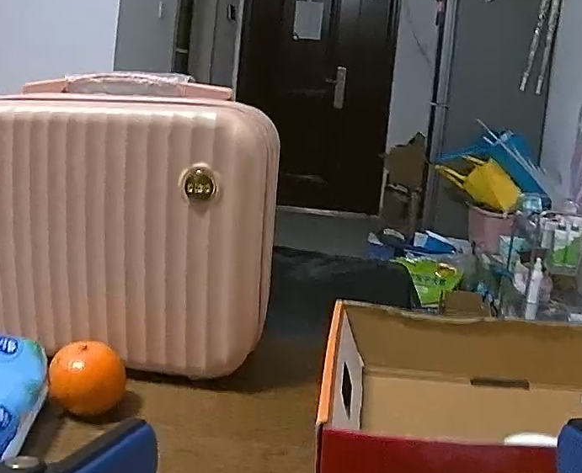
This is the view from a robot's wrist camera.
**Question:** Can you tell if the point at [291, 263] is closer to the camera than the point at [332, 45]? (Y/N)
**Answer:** Y

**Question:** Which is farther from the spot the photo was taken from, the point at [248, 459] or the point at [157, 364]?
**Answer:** the point at [157, 364]

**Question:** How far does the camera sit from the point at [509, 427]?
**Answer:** 50.1 cm

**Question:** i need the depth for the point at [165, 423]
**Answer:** 48.0 cm

